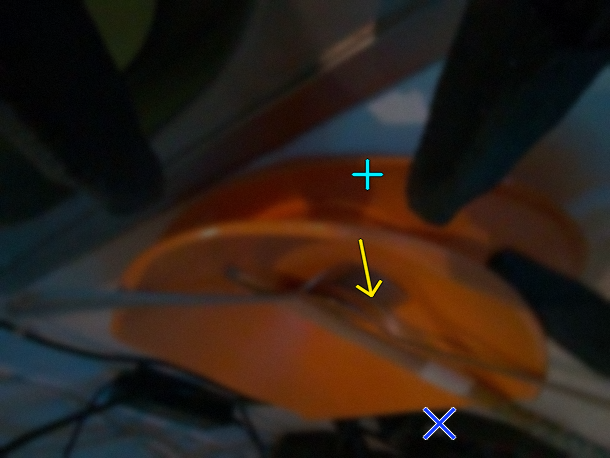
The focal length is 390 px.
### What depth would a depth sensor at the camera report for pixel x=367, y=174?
Approx. 15.7 centimetres

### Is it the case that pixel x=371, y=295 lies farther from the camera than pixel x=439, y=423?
No

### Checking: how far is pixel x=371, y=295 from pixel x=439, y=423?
Approx. 26.0 centimetres

